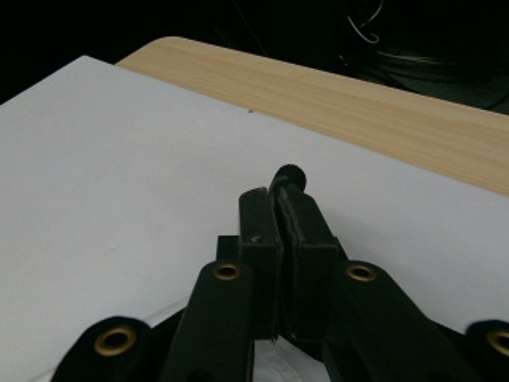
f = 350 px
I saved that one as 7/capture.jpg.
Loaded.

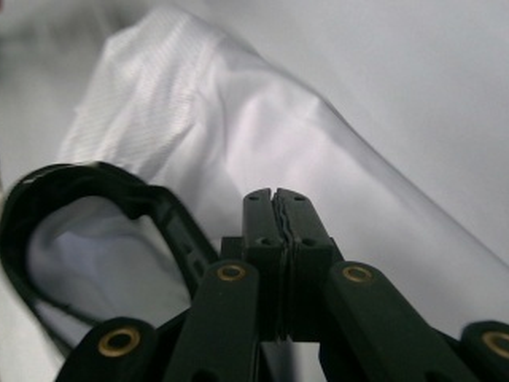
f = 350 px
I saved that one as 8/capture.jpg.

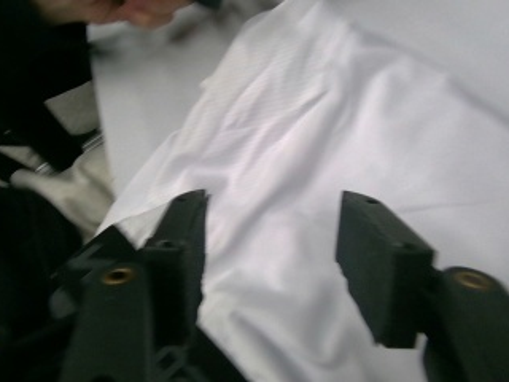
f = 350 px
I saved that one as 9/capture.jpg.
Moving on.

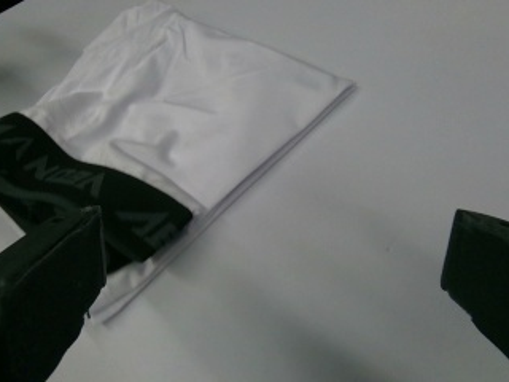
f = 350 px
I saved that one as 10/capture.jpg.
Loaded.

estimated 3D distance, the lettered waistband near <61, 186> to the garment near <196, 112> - 107 mm
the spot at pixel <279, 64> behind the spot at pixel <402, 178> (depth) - 81 mm
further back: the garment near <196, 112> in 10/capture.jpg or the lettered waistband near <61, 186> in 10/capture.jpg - The garment
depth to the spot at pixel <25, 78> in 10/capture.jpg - 341 mm
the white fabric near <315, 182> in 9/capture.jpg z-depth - 184 mm
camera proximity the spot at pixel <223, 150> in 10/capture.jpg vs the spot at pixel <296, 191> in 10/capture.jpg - The spot at pixel <296, 191> in 10/capture.jpg
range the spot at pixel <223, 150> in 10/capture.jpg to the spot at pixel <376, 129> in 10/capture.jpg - 95 mm
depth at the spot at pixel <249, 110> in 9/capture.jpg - 189 mm
